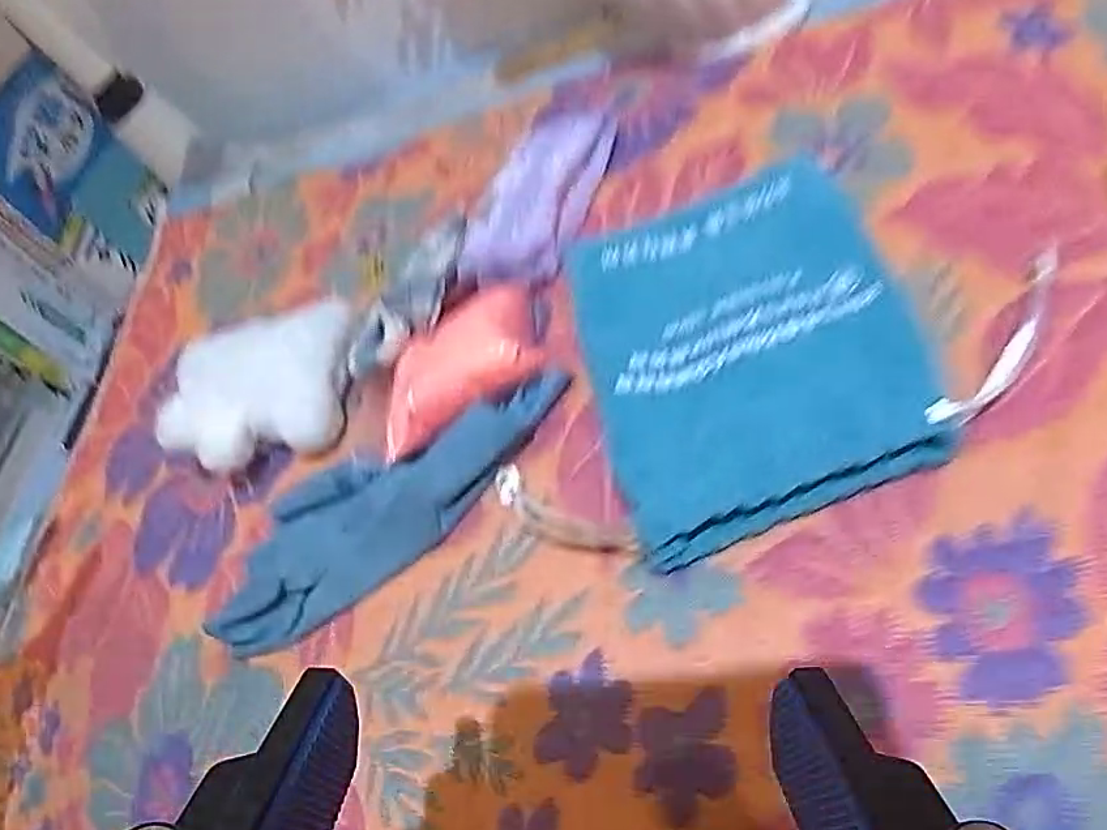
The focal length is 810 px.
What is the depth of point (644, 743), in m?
0.184
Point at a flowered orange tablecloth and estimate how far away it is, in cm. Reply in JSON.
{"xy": [1004, 595], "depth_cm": 15.6}
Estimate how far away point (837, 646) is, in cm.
17.2
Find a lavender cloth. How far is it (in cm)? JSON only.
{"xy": [541, 192], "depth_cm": 29.0}
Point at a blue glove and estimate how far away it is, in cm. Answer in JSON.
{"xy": [379, 525], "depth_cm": 25.9}
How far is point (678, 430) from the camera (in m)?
0.217
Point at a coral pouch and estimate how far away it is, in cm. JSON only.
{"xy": [449, 366], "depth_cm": 25.6}
